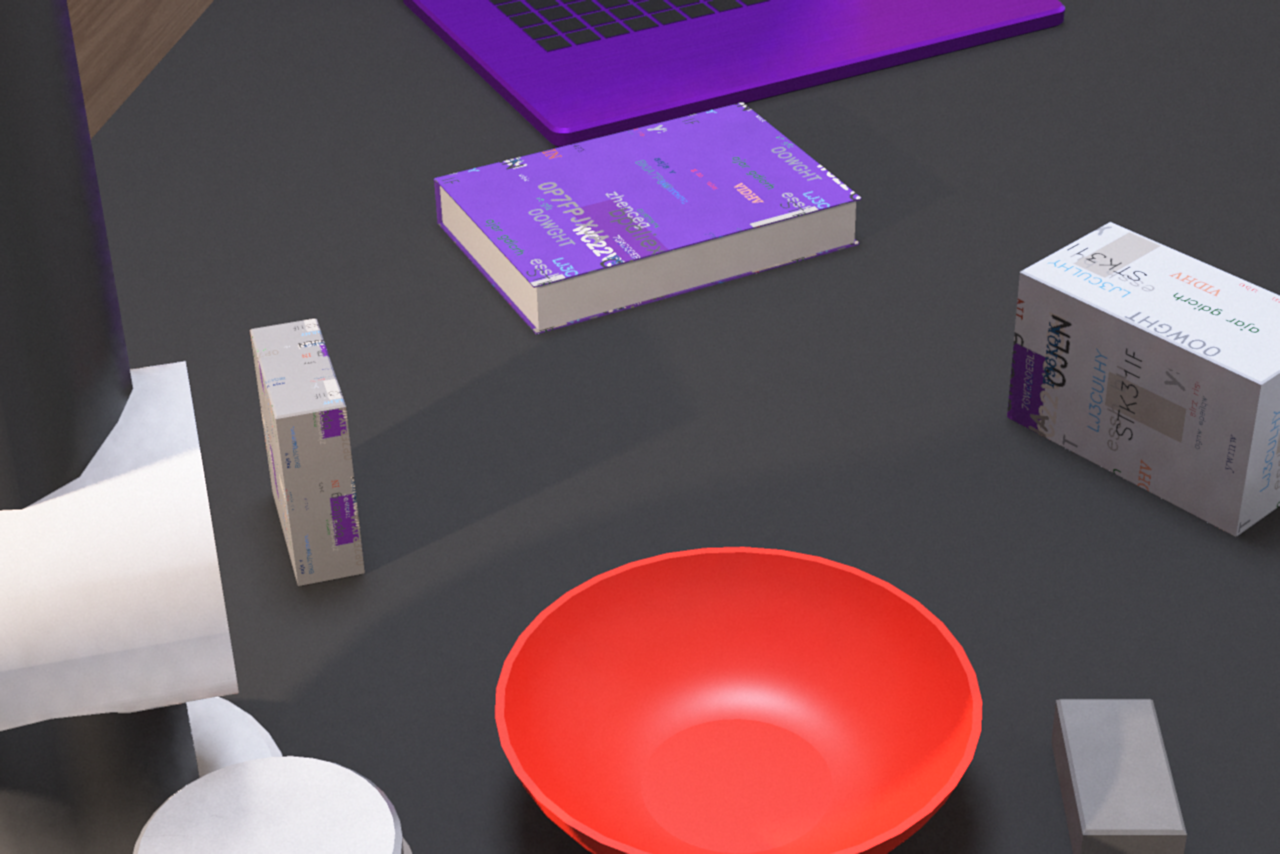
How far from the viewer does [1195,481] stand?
0.916 metres

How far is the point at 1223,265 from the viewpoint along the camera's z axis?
1094mm

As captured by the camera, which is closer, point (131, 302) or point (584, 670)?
point (584, 670)

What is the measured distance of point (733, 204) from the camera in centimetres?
109.9

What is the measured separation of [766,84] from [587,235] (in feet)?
0.727

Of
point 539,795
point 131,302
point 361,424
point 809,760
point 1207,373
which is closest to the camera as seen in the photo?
point 539,795

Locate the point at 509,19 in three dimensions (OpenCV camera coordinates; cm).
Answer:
(-7.8, -24.4, 132.3)

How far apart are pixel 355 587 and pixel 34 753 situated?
23.1cm

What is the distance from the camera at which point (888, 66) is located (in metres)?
1.282

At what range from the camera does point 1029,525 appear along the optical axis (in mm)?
922

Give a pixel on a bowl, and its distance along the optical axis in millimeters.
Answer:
[738, 708], 825 millimeters

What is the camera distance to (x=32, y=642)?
64.1cm

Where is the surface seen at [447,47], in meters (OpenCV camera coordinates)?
(-0.115, -0.226, 1.321)

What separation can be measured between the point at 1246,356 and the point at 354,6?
2.245 feet

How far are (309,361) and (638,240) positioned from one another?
23.9cm

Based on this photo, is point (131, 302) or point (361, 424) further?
point (131, 302)

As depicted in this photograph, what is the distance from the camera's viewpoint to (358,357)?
103.9cm

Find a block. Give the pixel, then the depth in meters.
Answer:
(1116, 778), 0.765 meters

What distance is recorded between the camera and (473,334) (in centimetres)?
105.4
